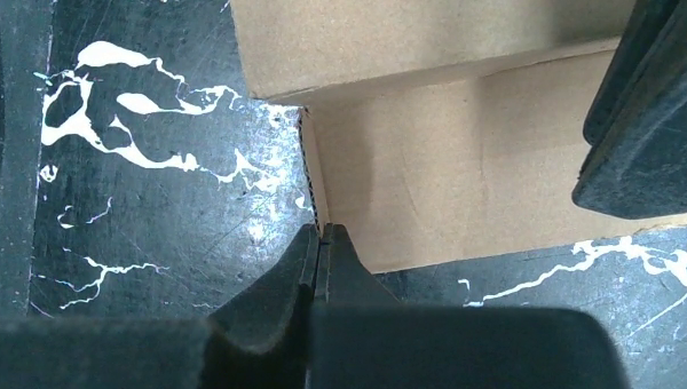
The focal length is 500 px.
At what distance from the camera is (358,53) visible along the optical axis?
10.0 cm

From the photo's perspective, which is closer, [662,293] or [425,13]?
[425,13]

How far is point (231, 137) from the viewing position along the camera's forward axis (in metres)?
0.17

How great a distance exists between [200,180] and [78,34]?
6.6cm

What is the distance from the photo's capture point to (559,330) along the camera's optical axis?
33 millimetres

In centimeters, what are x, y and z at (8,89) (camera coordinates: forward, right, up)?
(18.6, -12.7, 4.0)

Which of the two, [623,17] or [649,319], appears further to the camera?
[649,319]

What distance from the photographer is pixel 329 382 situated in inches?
1.23

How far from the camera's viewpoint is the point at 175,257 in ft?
0.58

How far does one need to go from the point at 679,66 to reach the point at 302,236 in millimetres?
92

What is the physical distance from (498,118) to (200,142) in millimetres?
99

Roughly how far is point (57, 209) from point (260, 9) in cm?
12.4

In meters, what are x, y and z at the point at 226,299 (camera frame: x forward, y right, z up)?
(0.178, -0.042, -0.037)

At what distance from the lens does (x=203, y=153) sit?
0.17 meters

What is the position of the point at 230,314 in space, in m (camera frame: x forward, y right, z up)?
(0.080, -0.018, -0.019)

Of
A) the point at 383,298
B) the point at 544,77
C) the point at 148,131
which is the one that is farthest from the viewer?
the point at 148,131

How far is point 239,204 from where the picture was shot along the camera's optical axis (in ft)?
0.56

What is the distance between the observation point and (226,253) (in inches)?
6.90

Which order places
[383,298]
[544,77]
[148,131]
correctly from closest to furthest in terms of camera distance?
[383,298], [544,77], [148,131]

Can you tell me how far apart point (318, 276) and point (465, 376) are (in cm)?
7.2

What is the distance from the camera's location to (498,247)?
16.4 cm

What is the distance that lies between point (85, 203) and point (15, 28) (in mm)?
71

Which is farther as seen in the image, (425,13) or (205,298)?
(205,298)
